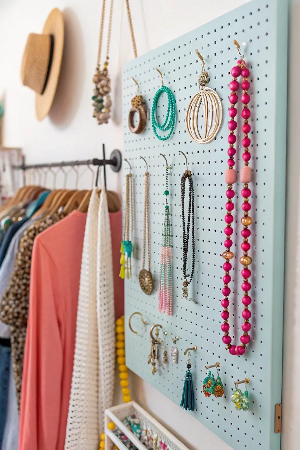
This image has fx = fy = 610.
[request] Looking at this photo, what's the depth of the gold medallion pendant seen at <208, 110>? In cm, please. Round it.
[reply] ~93 centimeters.
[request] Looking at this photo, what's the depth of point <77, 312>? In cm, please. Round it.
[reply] ~124 centimeters.
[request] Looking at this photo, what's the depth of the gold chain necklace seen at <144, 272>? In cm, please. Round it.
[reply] ~111 centimeters.
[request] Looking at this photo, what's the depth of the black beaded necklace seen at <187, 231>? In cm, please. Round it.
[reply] ~97 centimeters.
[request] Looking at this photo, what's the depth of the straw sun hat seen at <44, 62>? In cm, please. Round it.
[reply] ~151 centimeters.
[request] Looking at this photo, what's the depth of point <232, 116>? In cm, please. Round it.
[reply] ~87 centimeters.
